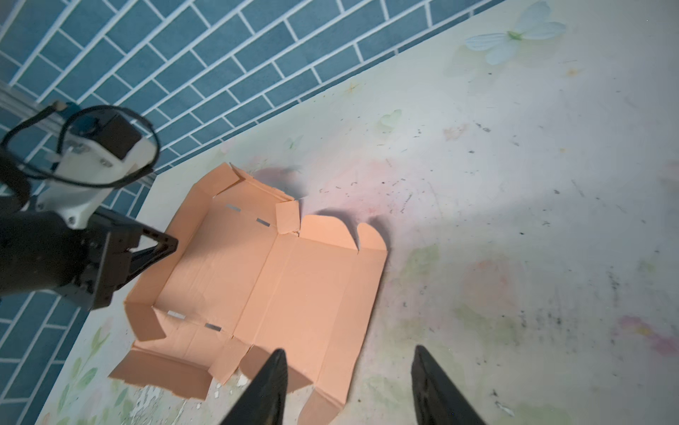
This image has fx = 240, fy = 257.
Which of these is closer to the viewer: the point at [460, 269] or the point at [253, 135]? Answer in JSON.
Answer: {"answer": "point at [460, 269]"}
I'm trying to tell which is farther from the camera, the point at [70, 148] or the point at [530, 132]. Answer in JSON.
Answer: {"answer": "point at [530, 132]"}
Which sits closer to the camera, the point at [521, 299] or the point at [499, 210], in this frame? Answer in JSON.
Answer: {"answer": "point at [521, 299]"}
